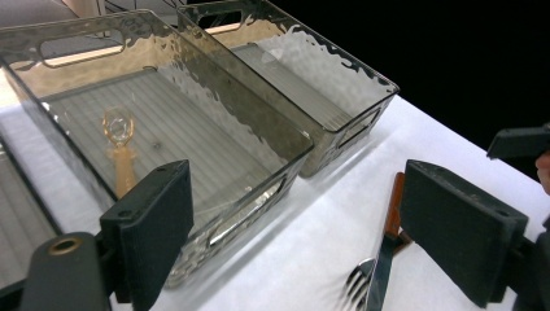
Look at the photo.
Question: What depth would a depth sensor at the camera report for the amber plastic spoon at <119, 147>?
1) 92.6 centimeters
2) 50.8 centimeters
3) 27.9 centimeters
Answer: 3) 27.9 centimeters

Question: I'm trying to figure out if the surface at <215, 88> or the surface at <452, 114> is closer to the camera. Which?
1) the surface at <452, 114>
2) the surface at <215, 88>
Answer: 2) the surface at <215, 88>

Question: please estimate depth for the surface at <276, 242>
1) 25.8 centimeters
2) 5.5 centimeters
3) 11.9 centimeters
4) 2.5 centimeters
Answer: 1) 25.8 centimeters

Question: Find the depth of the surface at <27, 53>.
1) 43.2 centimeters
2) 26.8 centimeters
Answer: 2) 26.8 centimeters

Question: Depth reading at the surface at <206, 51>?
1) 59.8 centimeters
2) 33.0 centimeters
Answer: 2) 33.0 centimeters

